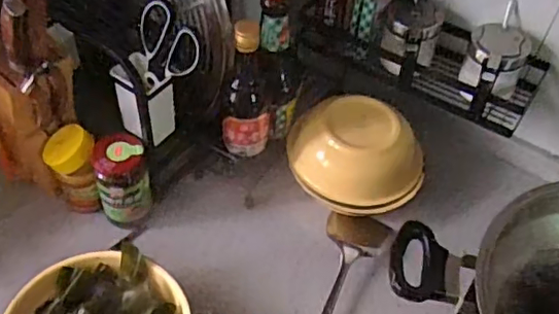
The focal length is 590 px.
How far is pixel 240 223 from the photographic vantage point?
0.82 metres

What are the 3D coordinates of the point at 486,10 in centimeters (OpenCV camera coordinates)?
(28.5, -20.1, 81.0)

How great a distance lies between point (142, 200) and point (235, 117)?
6.43 inches

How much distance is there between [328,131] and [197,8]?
0.24 m

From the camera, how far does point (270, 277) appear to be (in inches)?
30.43

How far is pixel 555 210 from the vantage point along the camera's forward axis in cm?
64.7

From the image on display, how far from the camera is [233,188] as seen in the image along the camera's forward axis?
84.6cm

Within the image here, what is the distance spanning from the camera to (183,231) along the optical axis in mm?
800

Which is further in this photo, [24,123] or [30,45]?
[24,123]

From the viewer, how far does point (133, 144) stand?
728 millimetres

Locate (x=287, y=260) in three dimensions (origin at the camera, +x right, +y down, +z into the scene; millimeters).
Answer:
(11, 140, 788)

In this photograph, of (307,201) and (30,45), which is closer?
(30,45)

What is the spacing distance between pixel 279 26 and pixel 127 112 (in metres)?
0.22

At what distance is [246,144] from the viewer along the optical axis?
76.5 cm

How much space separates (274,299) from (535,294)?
0.31 metres

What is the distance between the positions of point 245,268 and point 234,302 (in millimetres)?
54

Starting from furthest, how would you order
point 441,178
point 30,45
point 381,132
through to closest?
point 441,178, point 381,132, point 30,45

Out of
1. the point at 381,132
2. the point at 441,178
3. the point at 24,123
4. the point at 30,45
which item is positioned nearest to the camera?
the point at 30,45

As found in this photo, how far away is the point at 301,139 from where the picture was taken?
2.670 ft

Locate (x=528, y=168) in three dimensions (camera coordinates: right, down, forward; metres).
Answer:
(0.380, 0.017, 0.895)

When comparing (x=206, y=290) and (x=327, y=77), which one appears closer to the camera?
(x=206, y=290)

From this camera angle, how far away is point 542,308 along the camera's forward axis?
25.72 inches

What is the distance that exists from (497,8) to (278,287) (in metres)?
0.48
